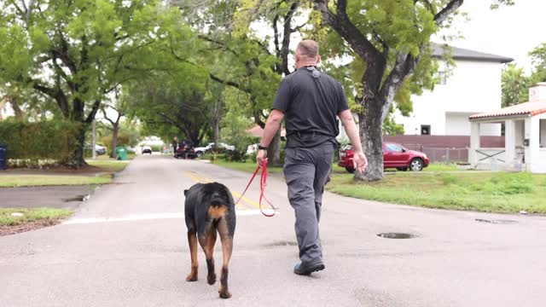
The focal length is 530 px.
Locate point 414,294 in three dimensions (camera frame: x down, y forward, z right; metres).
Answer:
(1.19, 4.48, 1.19)

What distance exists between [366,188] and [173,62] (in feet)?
48.8

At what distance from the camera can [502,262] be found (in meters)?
5.70

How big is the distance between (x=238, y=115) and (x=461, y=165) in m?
19.5

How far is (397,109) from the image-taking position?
41156 millimetres

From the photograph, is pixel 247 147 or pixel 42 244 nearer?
pixel 42 244

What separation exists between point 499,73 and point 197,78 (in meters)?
25.6

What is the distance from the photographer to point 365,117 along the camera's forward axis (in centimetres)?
1839

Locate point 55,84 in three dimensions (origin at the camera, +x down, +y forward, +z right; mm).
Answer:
(-3494, 27094, -11091)

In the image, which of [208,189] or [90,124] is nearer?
[208,189]

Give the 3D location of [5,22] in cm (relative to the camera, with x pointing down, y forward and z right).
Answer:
(-588, 2392, -1202)

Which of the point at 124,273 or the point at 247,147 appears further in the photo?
the point at 247,147

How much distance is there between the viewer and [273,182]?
19109mm

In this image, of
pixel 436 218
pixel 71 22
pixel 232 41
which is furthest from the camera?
pixel 232 41

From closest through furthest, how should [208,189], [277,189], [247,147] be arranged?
[208,189]
[277,189]
[247,147]

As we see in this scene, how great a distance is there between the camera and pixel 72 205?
11.8m

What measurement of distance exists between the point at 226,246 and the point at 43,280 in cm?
193

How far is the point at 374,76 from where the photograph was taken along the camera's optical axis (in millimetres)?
18469

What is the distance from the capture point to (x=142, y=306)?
4.23 meters

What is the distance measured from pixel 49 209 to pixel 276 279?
23.9 ft

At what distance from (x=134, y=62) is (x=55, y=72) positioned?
3810 millimetres

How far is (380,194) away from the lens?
13.5 m

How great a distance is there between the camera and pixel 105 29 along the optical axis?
22.2 m
